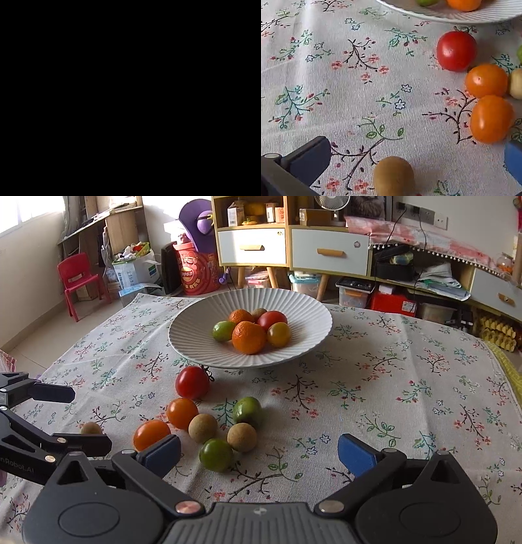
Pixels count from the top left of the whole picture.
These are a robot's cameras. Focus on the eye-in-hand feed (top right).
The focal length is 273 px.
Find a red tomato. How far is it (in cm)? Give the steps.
Location: (456, 51)
Endpoints: (435, 51), (477, 51)
Apparent span = 477 - 435 = 42 px
Physical span ≈ 3.6 cm
Distance from the camera = focal length × physical span / apparent span = 273 × 3.6 / 42 = 23.4 cm
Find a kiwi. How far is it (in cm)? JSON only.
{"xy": [394, 177], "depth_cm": 15.3}
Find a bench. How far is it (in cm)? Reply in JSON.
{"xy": [280, 65], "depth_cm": 24.3}
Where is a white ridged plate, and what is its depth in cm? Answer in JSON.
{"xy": [517, 0], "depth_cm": 28.1}
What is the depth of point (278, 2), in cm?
33.1
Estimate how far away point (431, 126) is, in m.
0.202
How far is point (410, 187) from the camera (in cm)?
15.7
